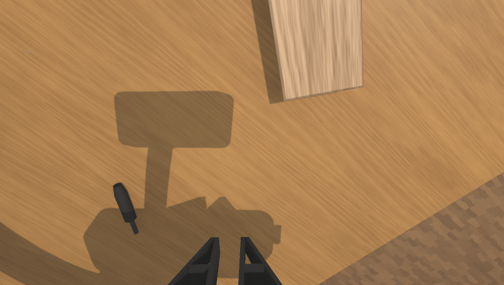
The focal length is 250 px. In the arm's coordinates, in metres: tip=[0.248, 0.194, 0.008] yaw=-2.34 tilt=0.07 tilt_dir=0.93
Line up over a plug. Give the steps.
Plug: pixel (125, 206)
Spot straight below the gripper: (243, 173)
Gap right in the picture ≈ -0.080 m
Gap up in the picture ≈ -0.025 m
Picture right, in the arm's axes = (cos(yaw), sin(yaw)) = (cos(-2.34), sin(-2.34)) = (-0.696, -0.718)
Picture up, in the arm's axes = (-sin(yaw), cos(yaw)) = (0.718, -0.696)
Move = gap right · picture right + gap up · picture up = -0.080 · (-0.696, -0.718) + (-0.025) · (0.718, -0.696) = (0.038, 0.075) m
Goal = tip + move = (0.248, 0.194) + (0.038, 0.075) = (0.286, 0.269) m
Distance to move = √(0.038² + 0.075²) = 0.084 m
Already lined up (within 0.02 m)? 0.084 ≥ 0.02, so no
